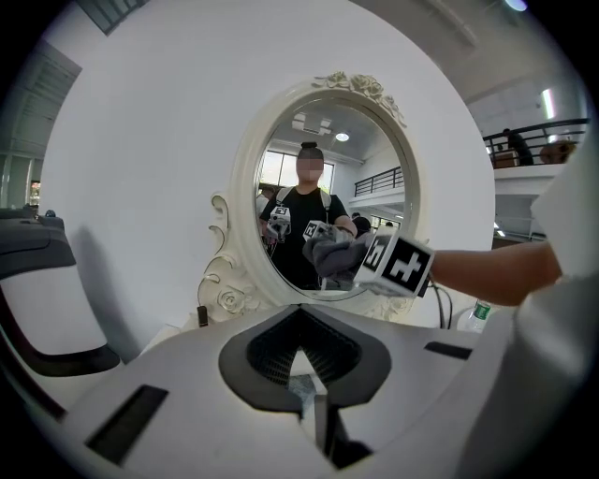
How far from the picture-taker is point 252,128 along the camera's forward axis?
242 mm

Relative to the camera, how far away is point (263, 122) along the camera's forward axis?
0.797ft

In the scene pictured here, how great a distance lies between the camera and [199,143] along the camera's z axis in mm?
228

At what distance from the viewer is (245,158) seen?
250 millimetres

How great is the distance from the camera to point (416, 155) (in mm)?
316

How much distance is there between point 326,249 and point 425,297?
49.8 centimetres

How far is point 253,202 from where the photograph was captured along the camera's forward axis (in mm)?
270

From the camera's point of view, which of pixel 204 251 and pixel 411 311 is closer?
pixel 204 251

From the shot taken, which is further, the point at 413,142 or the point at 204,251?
the point at 413,142

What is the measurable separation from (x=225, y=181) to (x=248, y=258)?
0.534ft

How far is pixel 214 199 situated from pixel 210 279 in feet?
0.565

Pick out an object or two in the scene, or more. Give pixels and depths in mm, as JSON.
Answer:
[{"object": "cloth", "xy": [329, 254], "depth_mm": 276}]

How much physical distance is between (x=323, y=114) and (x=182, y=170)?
0.364 m

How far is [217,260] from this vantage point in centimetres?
27.4

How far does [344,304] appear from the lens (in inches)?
13.72

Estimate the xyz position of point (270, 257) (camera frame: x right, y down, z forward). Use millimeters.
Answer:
(-66, 45, 319)

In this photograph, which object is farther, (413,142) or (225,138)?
(413,142)

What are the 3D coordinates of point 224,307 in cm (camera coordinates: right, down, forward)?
(-16.8, 15.6, 27.7)
